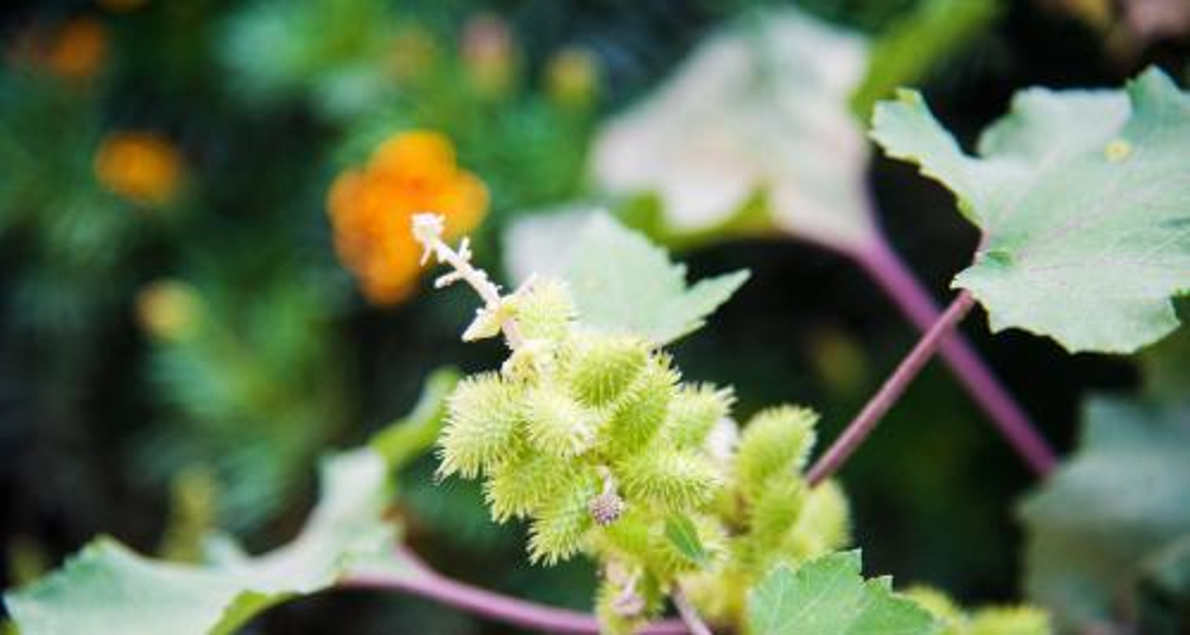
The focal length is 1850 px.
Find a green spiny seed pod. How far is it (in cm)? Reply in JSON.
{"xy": [481, 424], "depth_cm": 26.0}
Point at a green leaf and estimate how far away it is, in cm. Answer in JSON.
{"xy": [753, 136], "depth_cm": 45.5}
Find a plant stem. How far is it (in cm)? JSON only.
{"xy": [957, 355], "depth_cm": 36.5}
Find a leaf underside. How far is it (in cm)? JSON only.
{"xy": [639, 286], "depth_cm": 30.5}
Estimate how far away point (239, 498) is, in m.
0.504
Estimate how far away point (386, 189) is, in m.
0.450
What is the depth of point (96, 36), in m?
0.564
